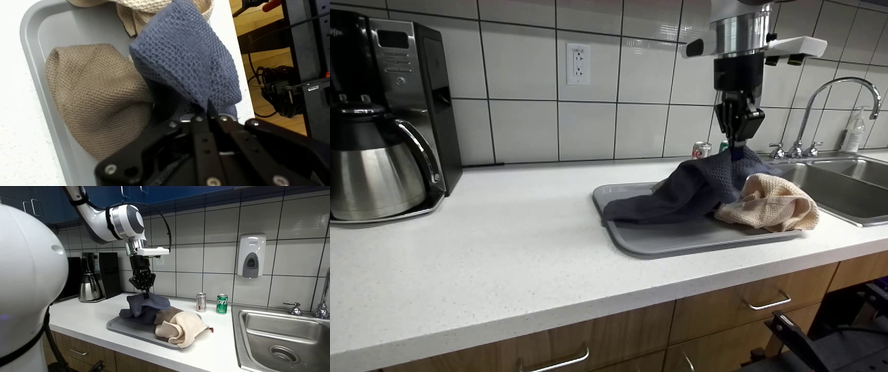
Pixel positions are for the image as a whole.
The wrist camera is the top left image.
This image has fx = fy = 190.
The distance from the camera to pixel column 206, row 160 is 81 mm.
The distance between the lens and the floor at column 275, row 57 is 1132 mm.
In camera coordinates, pixel column 0, row 57 has a depth of 326 mm.
The z-distance from the camera to pixel column 216, row 153 is 86 mm.
Comparing pixel column 109, row 38 and pixel column 143, row 10, the smaller distance from the camera belongs to pixel column 143, row 10.
The segment joining pixel column 132, row 16 and the floor at column 275, row 57 has a length of 1103 mm.
